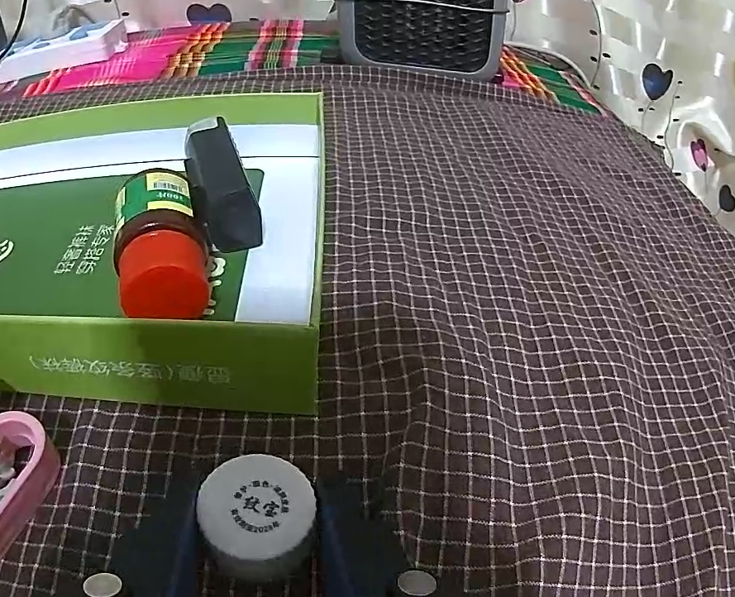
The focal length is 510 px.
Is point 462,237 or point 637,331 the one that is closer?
point 637,331

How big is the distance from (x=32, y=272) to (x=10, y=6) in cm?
47.9

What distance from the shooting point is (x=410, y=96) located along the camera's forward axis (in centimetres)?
31.9

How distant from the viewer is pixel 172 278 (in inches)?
5.37

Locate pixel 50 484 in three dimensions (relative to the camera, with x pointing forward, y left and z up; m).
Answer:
(0.108, 0.082, -0.049)

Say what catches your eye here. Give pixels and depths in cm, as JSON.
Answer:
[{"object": "grey round jar", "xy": [256, 517], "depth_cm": 9.7}, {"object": "red-capped bottle", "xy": [161, 252], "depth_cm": 13.7}]

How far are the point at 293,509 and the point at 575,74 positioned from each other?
1.673ft

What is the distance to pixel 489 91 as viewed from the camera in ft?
1.112

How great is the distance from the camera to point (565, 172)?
26.1cm

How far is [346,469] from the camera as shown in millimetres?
126

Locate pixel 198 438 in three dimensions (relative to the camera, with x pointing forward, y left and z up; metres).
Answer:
(0.128, 0.045, -0.038)

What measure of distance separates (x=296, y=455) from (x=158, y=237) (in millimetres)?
75

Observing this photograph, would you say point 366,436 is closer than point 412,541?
No

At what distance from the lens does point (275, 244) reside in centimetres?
18.7

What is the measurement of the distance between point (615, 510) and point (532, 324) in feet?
0.234

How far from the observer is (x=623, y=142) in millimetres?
319

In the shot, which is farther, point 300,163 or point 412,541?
point 300,163

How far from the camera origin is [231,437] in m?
0.129
